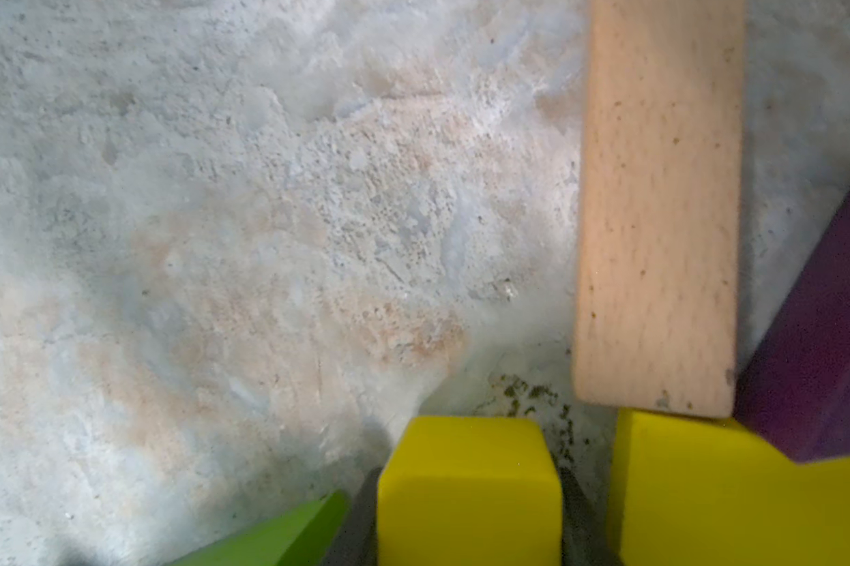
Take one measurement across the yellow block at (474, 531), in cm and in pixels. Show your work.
True size ≈ 2.9 cm
Edge pixels: (377, 531), (561, 531)
Apparent size = 561 − 377 = 184 px
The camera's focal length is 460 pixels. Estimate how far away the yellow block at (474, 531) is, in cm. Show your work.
Depth = focal length × true size / apparent size = 460 × 2.9 / 184 = 7.2 cm
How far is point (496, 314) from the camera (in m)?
0.107
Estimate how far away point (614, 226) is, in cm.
9.1
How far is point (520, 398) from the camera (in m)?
0.105
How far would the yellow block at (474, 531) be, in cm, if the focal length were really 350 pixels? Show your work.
Depth = focal length × true size / apparent size = 350 × 2.9 / 184 = 5.5 cm
